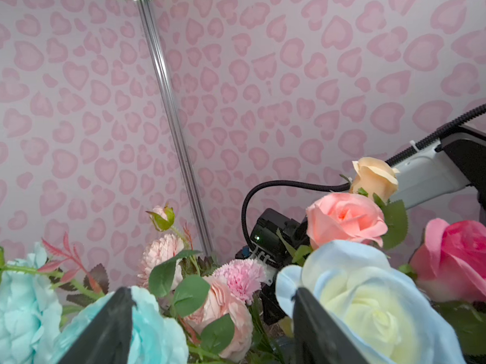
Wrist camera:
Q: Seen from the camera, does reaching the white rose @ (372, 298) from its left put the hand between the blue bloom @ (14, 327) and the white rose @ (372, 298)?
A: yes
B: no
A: A
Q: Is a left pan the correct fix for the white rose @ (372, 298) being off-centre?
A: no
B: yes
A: A
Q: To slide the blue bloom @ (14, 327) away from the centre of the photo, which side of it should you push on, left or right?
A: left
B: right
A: B
